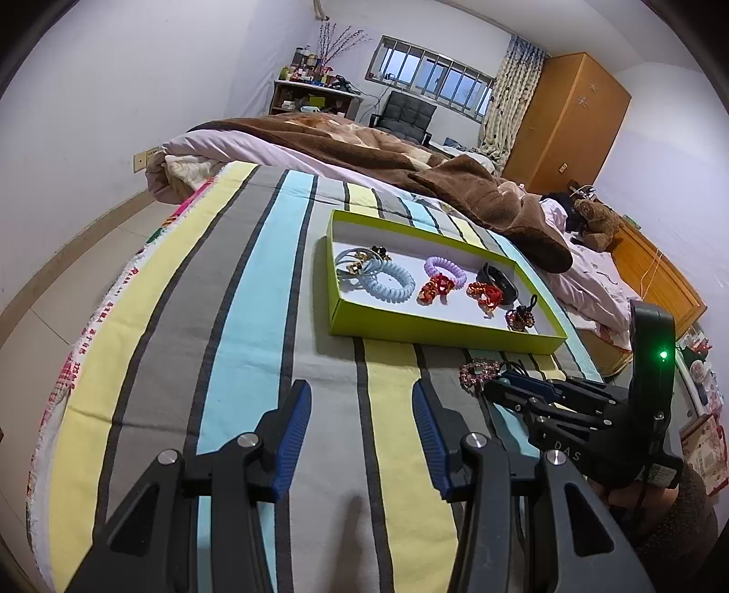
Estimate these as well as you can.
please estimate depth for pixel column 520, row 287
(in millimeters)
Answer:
355
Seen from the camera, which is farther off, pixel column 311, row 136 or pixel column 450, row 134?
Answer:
pixel column 450, row 134
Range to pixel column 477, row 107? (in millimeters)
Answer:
2017
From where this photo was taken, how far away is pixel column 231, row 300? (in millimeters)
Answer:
199
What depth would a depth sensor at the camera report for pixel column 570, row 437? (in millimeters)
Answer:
117
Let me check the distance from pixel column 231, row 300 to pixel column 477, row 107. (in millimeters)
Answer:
2989
